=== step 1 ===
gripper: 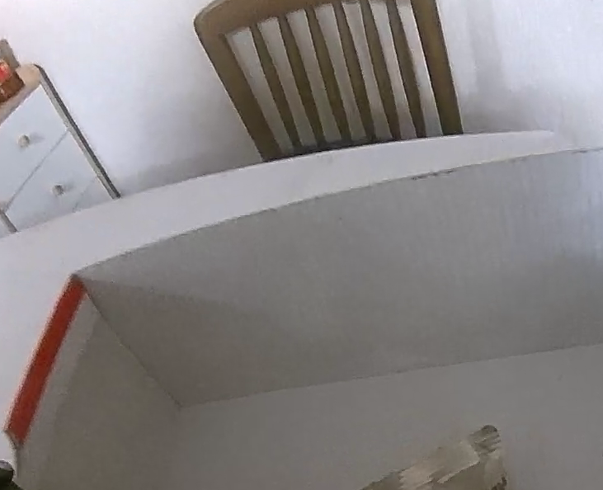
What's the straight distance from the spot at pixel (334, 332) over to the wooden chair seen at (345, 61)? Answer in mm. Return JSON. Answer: {"result_mm": 921}
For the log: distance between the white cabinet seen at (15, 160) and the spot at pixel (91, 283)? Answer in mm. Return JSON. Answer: {"result_mm": 1045}
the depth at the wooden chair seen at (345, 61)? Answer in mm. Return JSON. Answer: {"result_mm": 1118}
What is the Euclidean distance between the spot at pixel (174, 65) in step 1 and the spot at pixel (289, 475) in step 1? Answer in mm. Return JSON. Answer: {"result_mm": 1092}
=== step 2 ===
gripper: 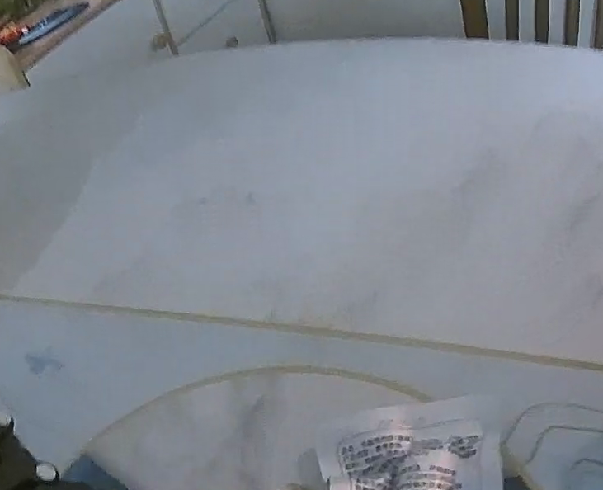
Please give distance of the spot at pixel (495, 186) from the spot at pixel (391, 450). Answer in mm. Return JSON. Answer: {"result_mm": 170}
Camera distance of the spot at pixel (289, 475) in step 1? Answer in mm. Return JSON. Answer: {"result_mm": 275}
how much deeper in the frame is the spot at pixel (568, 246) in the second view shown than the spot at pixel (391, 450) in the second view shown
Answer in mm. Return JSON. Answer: {"result_mm": 61}
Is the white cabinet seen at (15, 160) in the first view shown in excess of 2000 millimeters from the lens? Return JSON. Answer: {"result": false}
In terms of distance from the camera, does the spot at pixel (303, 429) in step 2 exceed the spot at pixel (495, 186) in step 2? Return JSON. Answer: {"result": false}
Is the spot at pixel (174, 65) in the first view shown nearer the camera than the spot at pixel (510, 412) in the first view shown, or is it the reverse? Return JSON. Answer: {"result": "spot at pixel (510, 412) in the first view shown"}
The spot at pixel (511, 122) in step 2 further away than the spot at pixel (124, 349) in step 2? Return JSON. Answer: {"result": true}
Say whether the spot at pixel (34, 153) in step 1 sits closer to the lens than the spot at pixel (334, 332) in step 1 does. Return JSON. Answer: {"result": false}
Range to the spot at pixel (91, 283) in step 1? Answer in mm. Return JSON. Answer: {"result_mm": 282}
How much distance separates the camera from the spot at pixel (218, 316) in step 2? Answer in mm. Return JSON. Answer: {"result_mm": 305}
